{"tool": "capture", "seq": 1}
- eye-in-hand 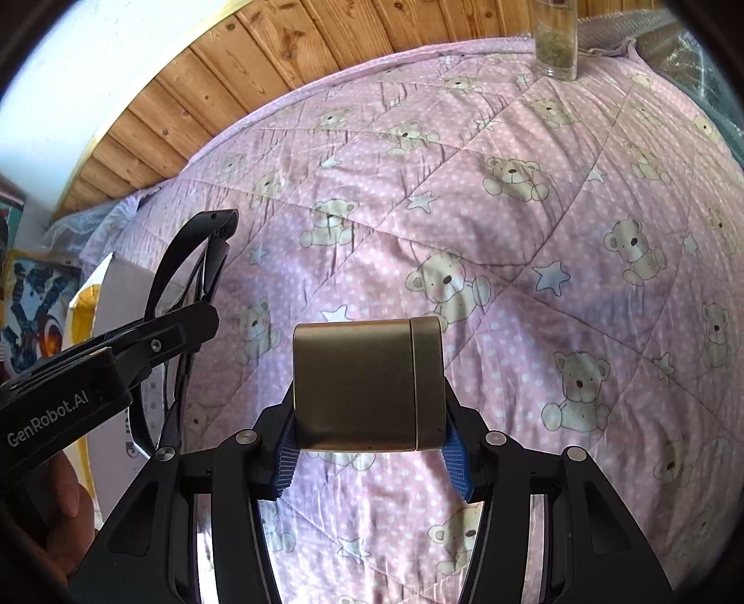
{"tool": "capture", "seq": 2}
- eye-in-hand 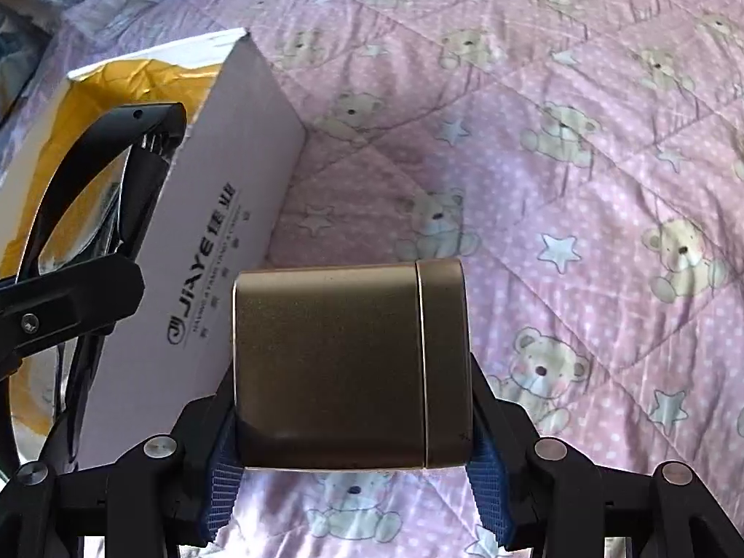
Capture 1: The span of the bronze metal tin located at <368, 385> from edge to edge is 5.1 centimeters.
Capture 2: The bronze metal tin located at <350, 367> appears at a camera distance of 9.1 centimeters.
